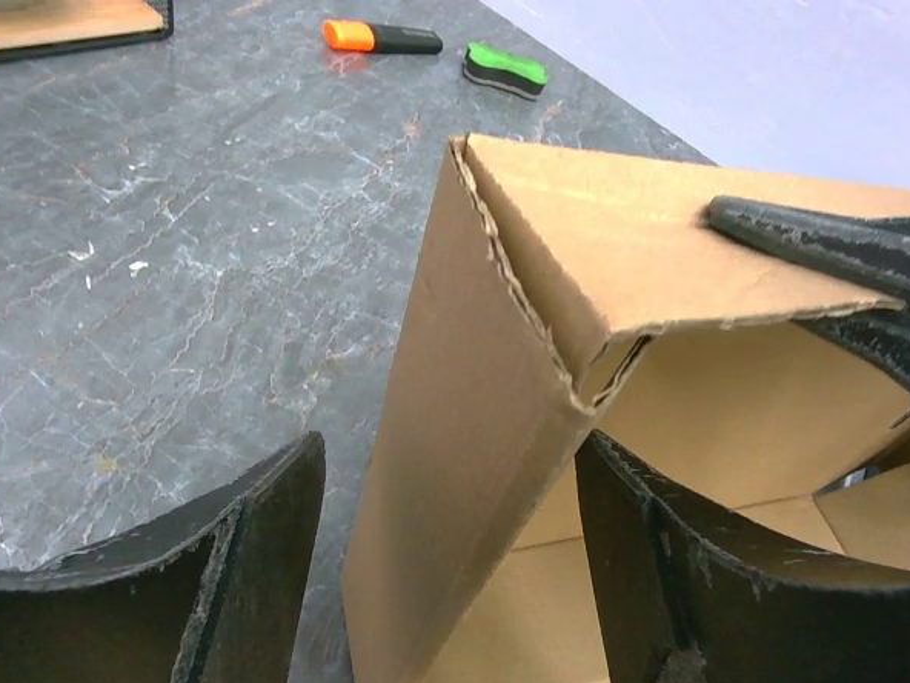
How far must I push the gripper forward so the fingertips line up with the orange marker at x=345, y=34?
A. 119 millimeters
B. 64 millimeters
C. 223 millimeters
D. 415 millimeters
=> D.
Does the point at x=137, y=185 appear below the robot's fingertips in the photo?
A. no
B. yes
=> A.
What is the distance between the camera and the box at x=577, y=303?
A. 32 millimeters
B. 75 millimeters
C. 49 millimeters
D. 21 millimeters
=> B.
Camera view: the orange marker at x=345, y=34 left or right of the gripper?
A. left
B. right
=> A.
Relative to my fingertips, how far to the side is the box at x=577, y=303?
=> 17 millimeters to the right.
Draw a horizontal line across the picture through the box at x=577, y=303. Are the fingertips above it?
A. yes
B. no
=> B.
